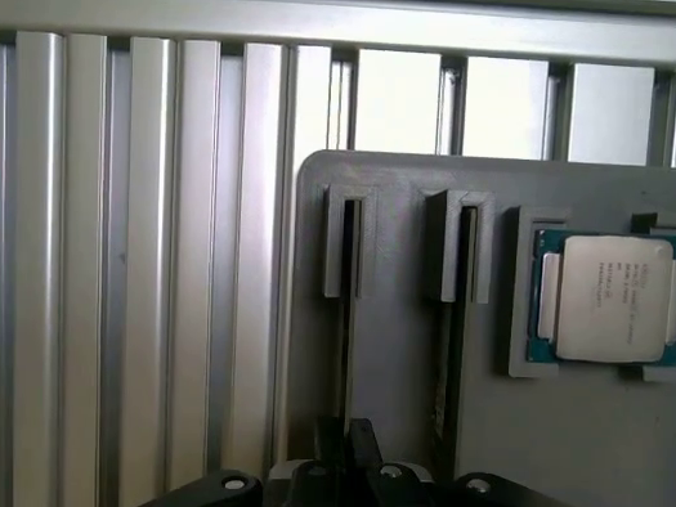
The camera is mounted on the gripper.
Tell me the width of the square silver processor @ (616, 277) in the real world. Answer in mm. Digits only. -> 39
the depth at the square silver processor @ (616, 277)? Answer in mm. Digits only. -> 166
